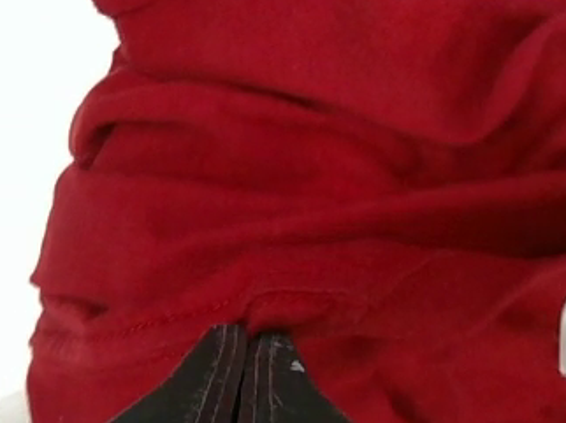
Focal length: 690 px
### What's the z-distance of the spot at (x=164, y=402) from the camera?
Around 0.096 metres.

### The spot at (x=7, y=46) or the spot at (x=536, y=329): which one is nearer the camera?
The spot at (x=536, y=329) is nearer the lens.

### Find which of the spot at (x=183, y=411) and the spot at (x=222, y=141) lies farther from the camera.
The more distant is the spot at (x=222, y=141).

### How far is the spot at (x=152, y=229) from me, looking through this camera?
Maybe 0.166 metres.

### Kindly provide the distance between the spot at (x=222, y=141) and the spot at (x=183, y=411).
About 0.091 metres, straight-line.

